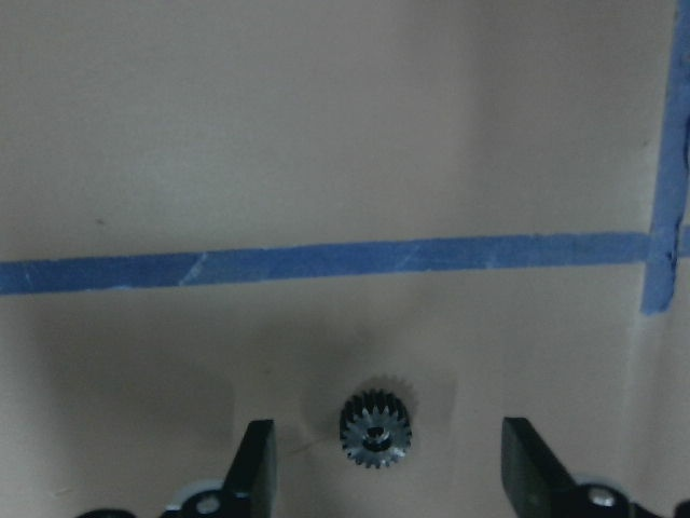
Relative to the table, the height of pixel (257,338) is 0.000 m.
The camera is 0.142 m above the table.
